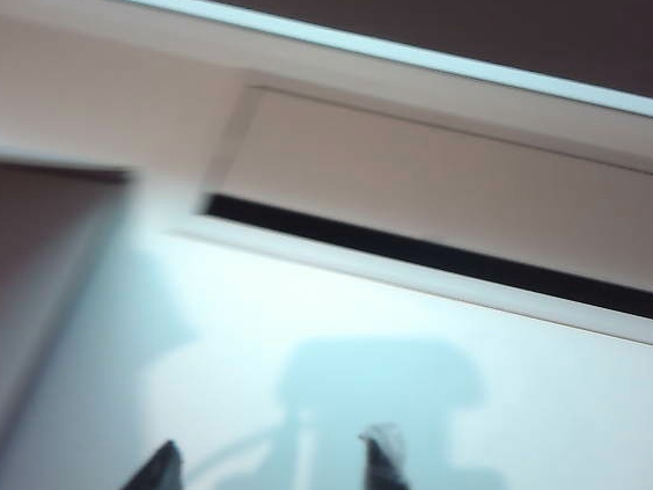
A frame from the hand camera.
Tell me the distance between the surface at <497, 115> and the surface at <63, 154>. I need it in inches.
9.8 inches
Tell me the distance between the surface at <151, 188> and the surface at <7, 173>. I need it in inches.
2.8 inches
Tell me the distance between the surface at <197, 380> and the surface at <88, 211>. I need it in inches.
4.0 inches
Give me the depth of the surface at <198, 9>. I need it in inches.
13.0 inches
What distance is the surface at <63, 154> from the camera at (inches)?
11.1 inches
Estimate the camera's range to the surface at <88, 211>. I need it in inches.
10.2 inches
